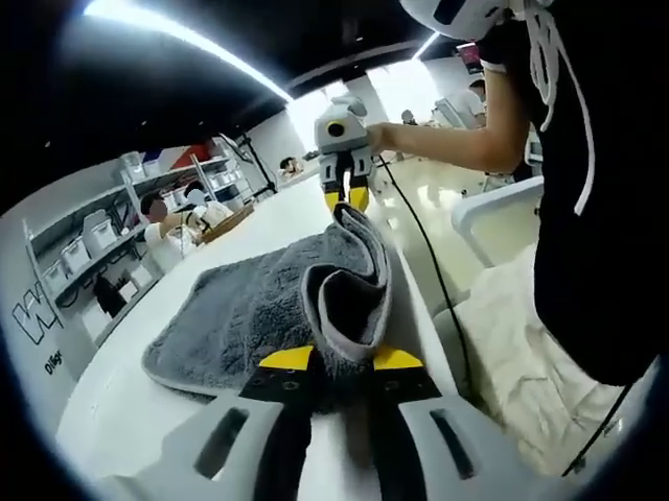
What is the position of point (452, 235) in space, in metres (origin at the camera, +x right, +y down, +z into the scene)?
(0.929, -0.120, 1.653)

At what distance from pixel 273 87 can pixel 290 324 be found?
4.417 meters

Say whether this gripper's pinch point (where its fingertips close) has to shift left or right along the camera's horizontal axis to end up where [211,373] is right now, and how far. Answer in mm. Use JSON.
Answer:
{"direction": "left", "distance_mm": 109}

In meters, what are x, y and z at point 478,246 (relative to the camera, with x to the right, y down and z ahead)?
(0.299, -0.007, 0.409)

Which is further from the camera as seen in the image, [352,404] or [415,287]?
[415,287]

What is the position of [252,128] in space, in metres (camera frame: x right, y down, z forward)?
(-2.386, -3.343, 5.131)

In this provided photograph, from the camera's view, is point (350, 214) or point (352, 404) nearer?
point (352, 404)

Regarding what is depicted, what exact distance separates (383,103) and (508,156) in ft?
19.204

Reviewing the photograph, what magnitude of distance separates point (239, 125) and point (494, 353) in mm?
6183

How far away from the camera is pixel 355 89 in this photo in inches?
184.87

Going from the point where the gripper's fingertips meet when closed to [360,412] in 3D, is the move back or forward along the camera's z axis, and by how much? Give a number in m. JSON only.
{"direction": "back", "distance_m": 0.028}

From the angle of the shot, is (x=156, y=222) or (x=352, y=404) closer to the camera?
(x=352, y=404)

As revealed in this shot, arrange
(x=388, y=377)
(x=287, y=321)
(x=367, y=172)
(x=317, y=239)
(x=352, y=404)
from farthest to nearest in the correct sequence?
(x=367, y=172)
(x=317, y=239)
(x=287, y=321)
(x=352, y=404)
(x=388, y=377)

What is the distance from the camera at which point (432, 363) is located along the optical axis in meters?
0.111

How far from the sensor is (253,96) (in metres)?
3.722

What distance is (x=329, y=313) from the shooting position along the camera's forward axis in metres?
0.117

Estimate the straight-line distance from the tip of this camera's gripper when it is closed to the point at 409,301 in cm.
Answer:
7.1

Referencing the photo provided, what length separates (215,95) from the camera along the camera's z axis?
2807 millimetres

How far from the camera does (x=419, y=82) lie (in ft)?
14.215

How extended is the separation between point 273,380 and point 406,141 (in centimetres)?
38.1

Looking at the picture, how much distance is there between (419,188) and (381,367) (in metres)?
3.198

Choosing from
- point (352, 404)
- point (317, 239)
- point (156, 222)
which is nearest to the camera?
point (352, 404)

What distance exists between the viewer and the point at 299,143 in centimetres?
530.9

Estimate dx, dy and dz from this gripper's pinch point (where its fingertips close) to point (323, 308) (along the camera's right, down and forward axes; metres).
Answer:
(-0.006, -0.019, -0.007)

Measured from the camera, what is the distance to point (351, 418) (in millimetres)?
95

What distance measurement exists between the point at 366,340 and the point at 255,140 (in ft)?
20.952

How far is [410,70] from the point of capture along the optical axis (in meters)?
4.218
